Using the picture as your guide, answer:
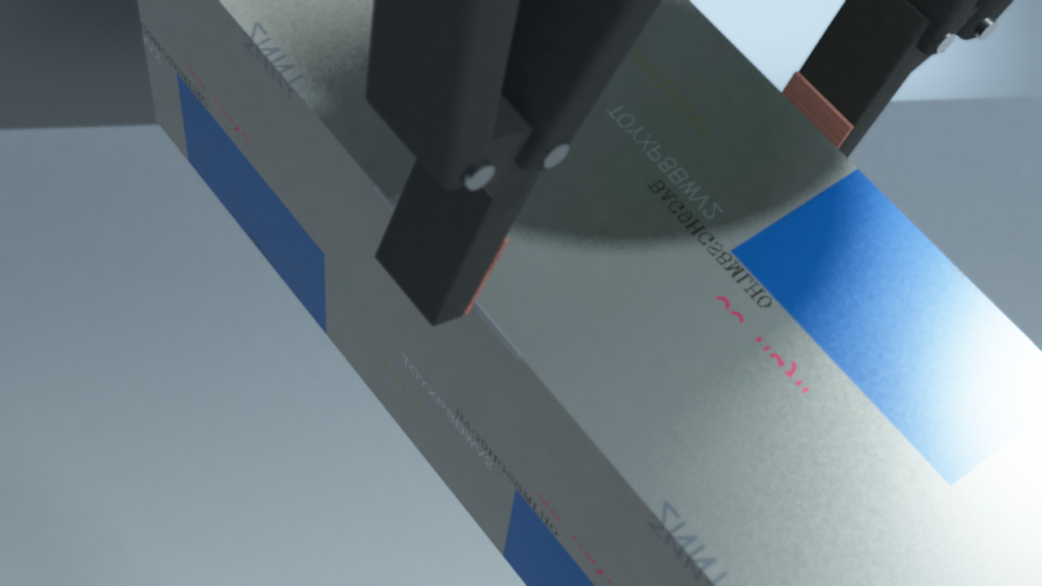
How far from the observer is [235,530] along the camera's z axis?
3.027ft

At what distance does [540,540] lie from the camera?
312 millimetres

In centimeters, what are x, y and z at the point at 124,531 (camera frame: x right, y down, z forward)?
(-20.7, 12.5, 92.3)

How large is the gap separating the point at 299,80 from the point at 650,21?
6.3 cm

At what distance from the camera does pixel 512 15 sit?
21.6 cm

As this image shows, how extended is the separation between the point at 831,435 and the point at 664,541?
31 mm

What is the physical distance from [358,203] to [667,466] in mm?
73

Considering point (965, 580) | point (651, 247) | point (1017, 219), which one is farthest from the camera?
point (1017, 219)

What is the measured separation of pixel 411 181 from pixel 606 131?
44mm

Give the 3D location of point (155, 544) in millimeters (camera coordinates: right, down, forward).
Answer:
(-187, 128, 901)

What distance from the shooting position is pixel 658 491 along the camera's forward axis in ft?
0.87

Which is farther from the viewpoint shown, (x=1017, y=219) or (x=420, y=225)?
(x=1017, y=219)

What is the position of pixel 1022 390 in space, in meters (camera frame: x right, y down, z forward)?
(0.079, 0.015, 0.279)

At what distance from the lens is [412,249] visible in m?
0.27

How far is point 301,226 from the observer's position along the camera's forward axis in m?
0.33

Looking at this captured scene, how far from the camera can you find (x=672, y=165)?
11.65 inches

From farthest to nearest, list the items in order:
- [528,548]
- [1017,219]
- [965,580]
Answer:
[1017,219]
[528,548]
[965,580]

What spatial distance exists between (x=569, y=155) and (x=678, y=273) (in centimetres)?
2.8

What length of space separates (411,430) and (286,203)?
5.0 cm

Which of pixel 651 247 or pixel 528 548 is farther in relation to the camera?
pixel 528 548

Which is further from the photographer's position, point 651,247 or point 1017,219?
point 1017,219

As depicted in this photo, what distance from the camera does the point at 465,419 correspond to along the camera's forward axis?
312 millimetres

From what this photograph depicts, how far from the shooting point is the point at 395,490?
99.3 centimetres
